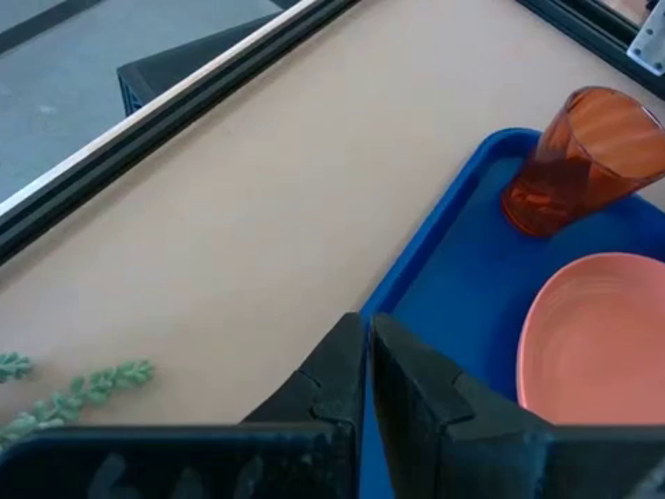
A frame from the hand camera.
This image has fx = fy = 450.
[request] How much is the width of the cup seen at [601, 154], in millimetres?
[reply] approximately 91 mm
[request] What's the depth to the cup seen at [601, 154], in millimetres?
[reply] approximately 408 mm
